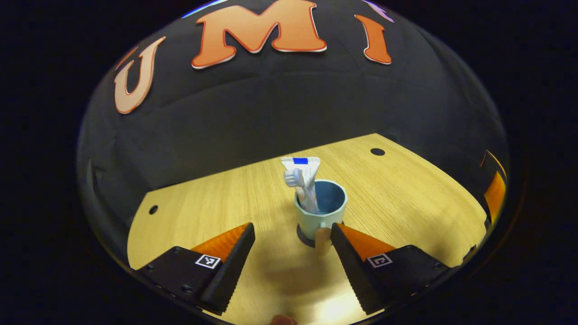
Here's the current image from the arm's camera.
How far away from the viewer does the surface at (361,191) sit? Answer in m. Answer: 0.303 m
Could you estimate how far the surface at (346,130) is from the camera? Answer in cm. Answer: 39.9 cm
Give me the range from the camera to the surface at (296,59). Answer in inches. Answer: 9.8 in
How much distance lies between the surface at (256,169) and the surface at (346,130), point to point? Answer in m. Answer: 0.302 m
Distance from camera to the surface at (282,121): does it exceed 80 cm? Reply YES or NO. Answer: NO
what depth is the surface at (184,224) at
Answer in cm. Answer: 27.6 cm
